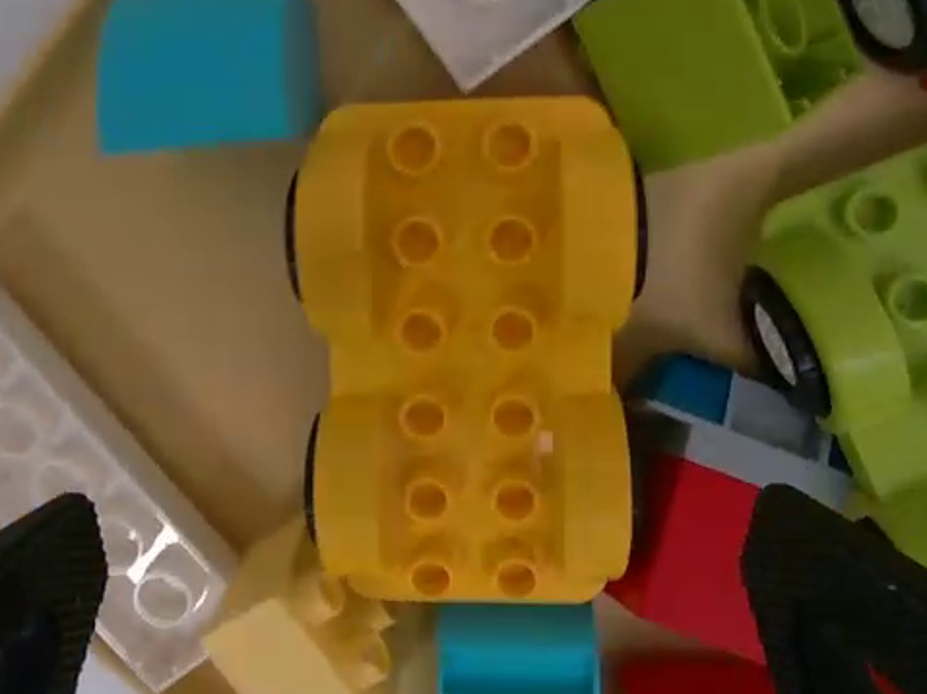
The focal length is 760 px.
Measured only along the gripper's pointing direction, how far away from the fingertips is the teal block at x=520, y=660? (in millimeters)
Approximately 28 millimeters
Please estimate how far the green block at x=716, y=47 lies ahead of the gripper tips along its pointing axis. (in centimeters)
Approximately 5 centimeters
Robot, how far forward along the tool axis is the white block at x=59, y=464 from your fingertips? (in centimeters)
Approximately 6 centimeters
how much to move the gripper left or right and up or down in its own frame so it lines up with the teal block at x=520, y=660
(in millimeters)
19 millimeters to the right and 64 millimeters down
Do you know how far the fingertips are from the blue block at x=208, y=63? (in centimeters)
Approximately 9 centimeters
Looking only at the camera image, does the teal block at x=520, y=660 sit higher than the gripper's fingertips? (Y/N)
N
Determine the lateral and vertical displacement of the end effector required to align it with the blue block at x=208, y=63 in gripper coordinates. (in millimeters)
37 millimeters to the left and 45 millimeters up
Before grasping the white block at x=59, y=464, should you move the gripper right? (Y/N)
N
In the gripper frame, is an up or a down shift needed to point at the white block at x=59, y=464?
Down
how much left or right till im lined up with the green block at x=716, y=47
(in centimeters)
5 centimeters to the right
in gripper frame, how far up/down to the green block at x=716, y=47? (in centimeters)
5 centimeters up
